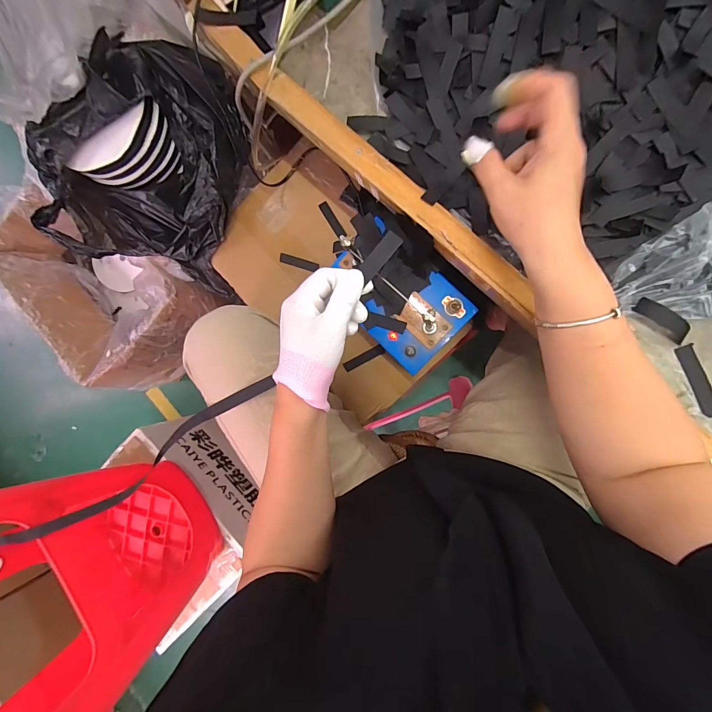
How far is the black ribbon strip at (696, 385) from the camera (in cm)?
34.0
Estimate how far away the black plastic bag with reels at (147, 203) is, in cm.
59.8
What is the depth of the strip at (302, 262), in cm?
60.4
